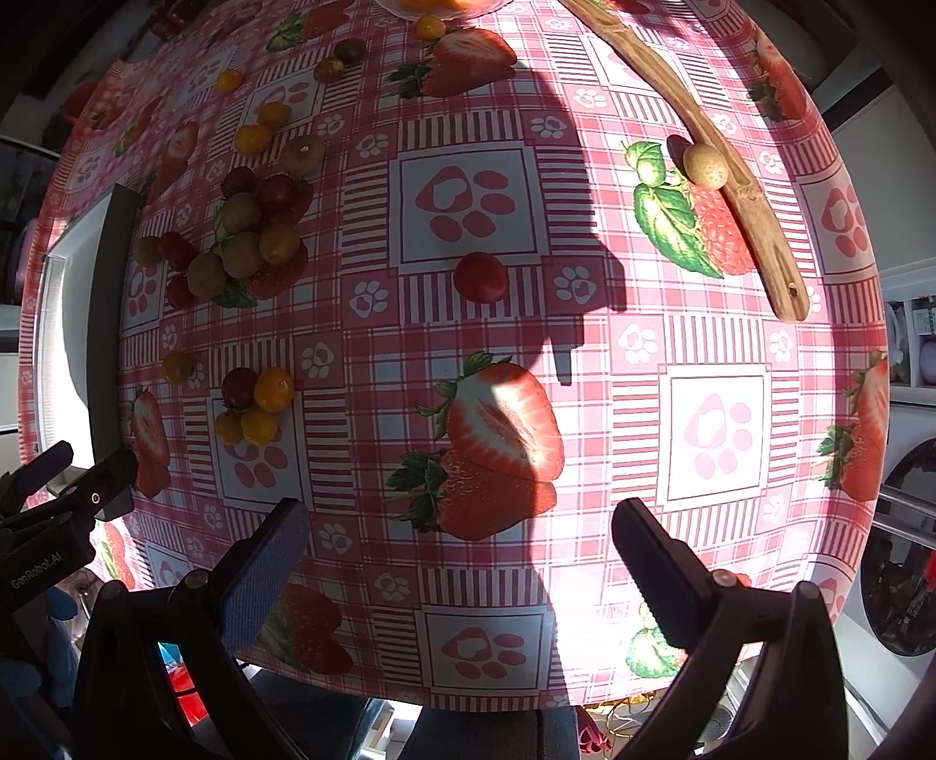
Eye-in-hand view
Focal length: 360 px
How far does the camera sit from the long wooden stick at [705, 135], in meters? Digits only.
0.132
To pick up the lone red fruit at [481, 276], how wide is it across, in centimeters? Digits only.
2.4
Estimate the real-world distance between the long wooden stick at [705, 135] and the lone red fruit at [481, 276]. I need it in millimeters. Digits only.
170
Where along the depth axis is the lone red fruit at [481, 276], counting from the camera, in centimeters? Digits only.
14.6
